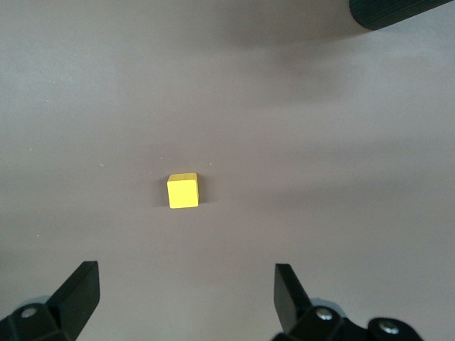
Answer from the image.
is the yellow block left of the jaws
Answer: Yes.
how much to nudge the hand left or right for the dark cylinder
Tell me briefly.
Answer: I'd say 9.9 inches to the right.
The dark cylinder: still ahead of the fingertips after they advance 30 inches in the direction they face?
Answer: No.
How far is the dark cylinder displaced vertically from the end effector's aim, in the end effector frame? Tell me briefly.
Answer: The dark cylinder is 9.9 inches up.
